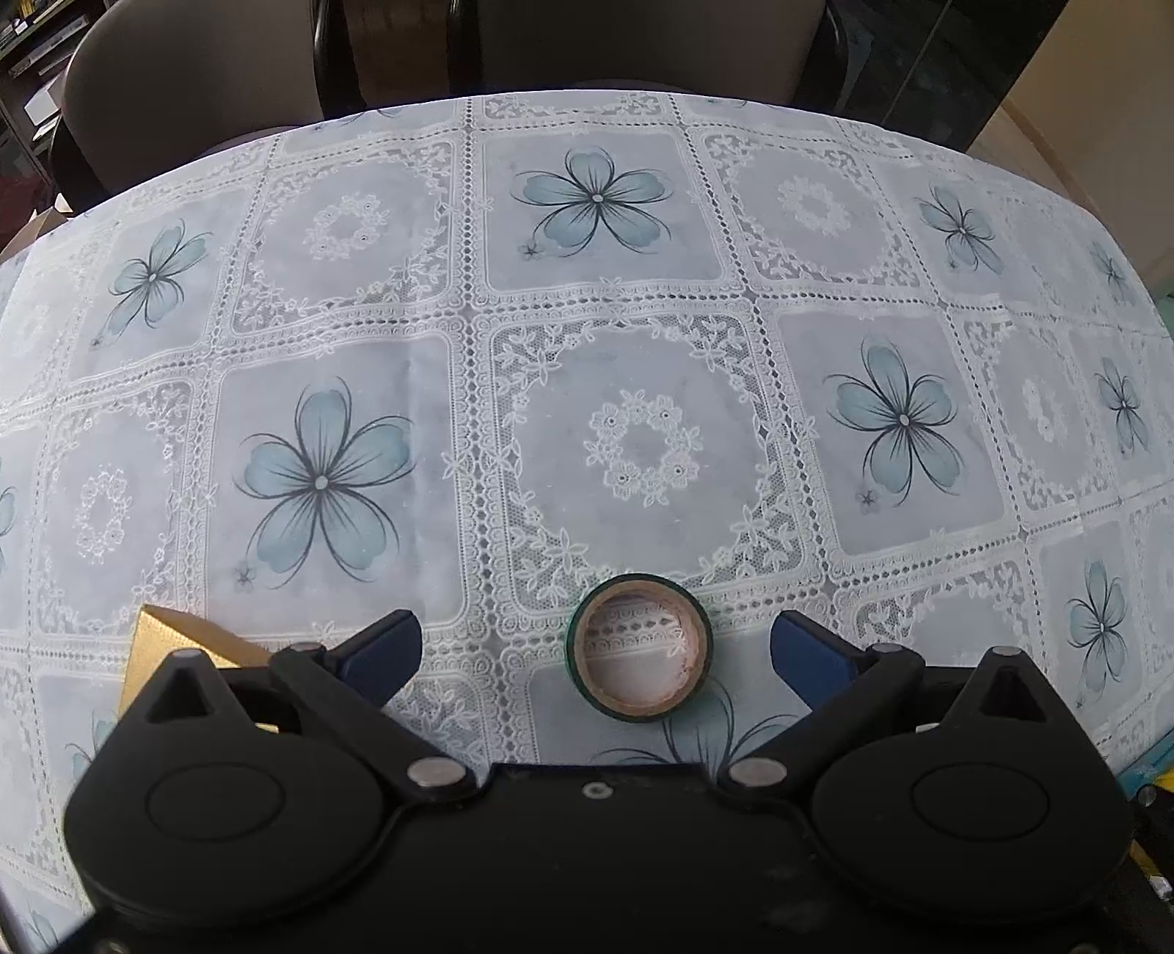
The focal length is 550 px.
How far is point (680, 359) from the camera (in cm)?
21.9
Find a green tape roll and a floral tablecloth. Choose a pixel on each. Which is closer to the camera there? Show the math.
Green tape roll: at (640, 648), depth ≈ 18.2 cm
Floral tablecloth: at (609, 294), depth ≈ 22.5 cm
Comparison: 18.2 < 22.5
Answer: green tape roll
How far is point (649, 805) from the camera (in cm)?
5.6
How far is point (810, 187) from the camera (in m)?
0.267
